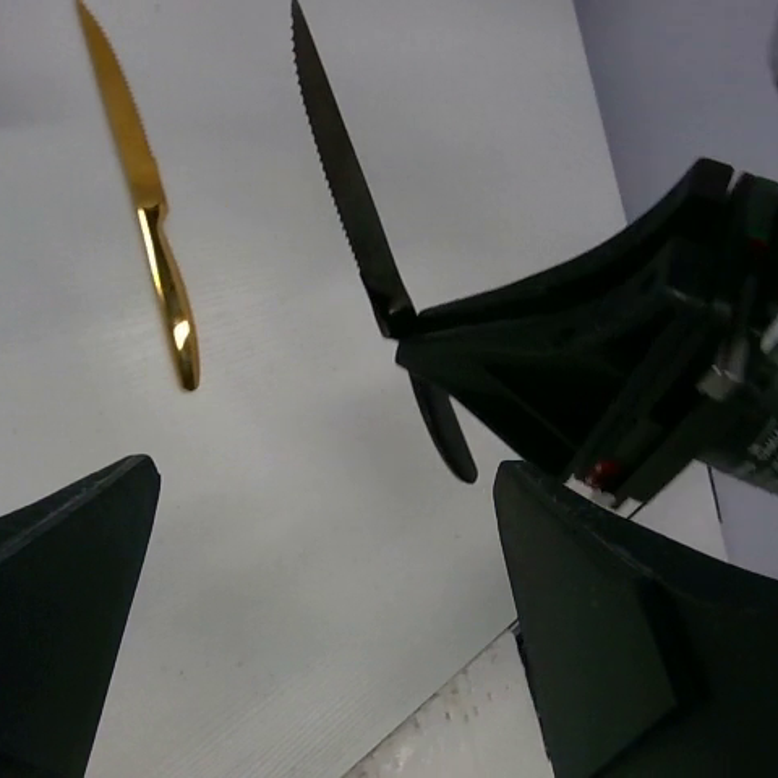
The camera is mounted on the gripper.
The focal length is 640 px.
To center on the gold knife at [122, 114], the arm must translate left.
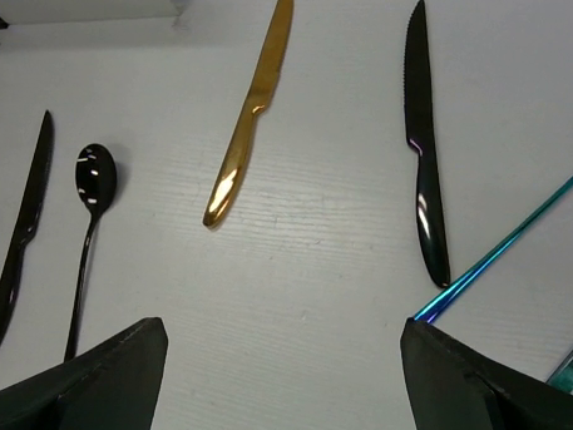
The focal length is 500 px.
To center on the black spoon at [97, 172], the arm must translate left.
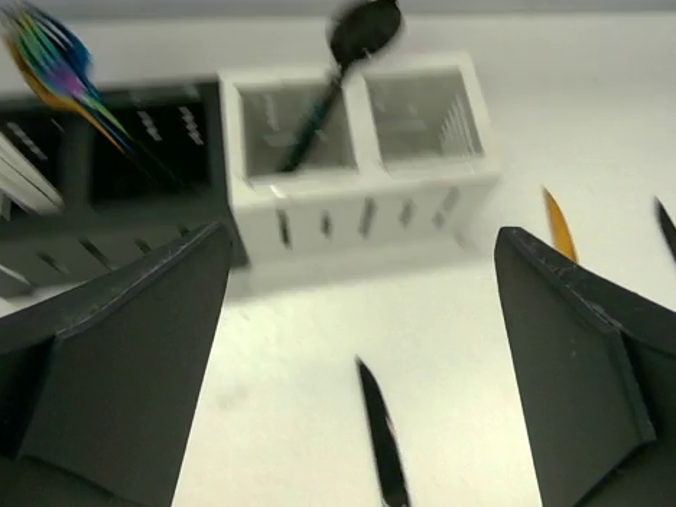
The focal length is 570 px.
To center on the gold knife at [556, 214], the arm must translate right.
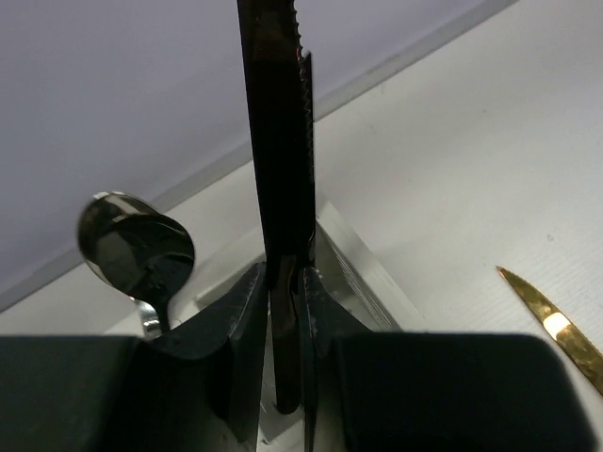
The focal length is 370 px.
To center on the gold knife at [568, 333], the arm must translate right.
